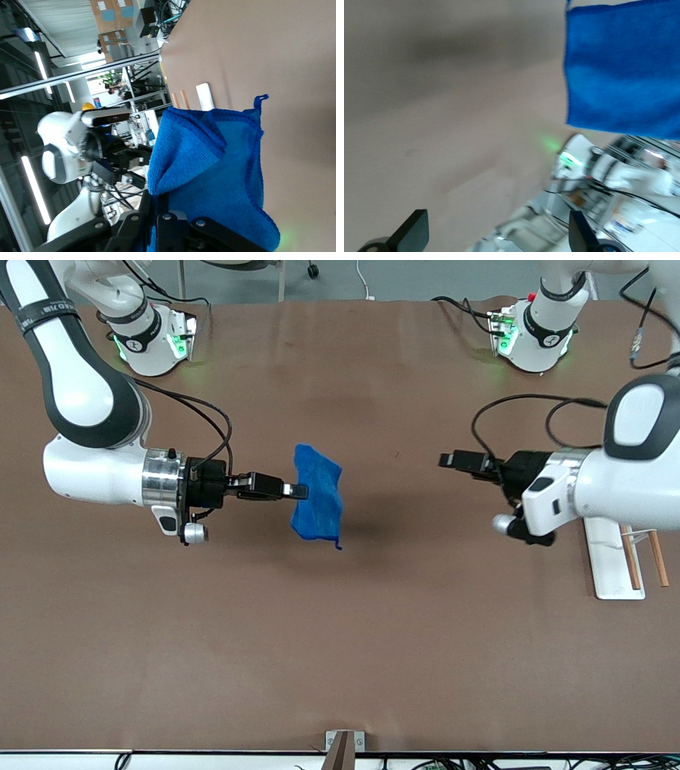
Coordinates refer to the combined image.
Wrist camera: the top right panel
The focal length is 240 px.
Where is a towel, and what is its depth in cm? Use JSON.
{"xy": [637, 69], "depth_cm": 31.4}
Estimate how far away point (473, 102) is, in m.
0.55
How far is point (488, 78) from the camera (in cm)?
54.2
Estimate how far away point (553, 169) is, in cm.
105.1
